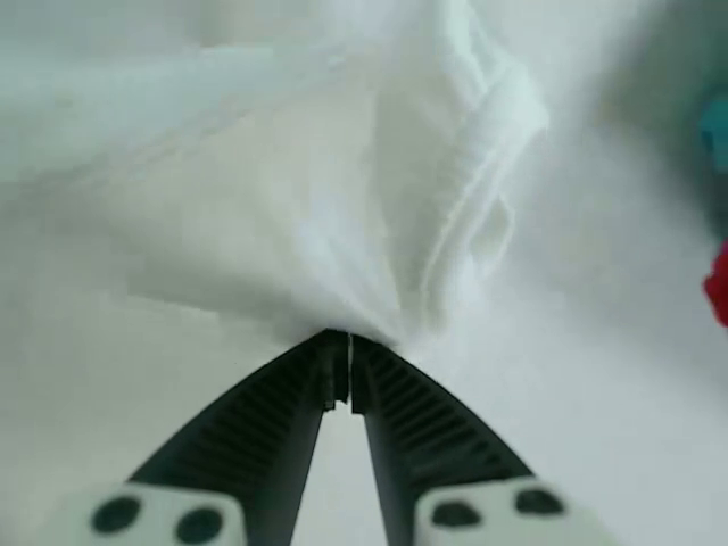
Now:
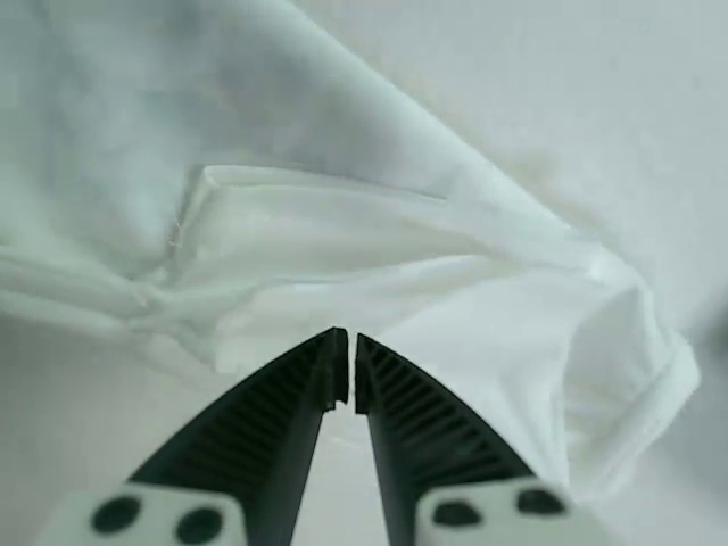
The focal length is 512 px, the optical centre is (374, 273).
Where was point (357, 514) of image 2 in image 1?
[180, 397]
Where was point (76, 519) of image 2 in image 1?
on the gripper
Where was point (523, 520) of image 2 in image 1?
on the gripper
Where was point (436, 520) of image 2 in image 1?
on the gripper
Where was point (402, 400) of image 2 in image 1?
on the gripper
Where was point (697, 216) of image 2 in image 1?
out of view
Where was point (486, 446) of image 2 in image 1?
on the gripper
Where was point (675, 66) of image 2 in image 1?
out of view
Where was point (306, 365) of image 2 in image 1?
on the gripper
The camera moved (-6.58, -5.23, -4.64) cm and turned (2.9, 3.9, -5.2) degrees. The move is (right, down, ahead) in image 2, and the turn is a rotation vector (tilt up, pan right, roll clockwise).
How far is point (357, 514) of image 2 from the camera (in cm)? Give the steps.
Match in image 1: (180, 397)
Lens distortion: small
Corrected for the turn = (180, 397) rotated by (-2.9, -3.9, 5.2) degrees = (124, 408)
Disparity in x = 124 - 357 = -233 px
Pixels from centre = 124 - 374 = -250 px
Depth = (focal length · move right - pixels from centre · move ahead) / disparity = (512 · (-6.58) - (-250) · (-4.64)) / (-233) = (-3368.96 - 1160) / (-233) = -4528.96 / (-233) = 19.4 cm
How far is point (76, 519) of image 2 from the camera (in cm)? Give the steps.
Match in image 1: it moves with the camera, so can't triangulate
Depth ≈ 7.0 cm
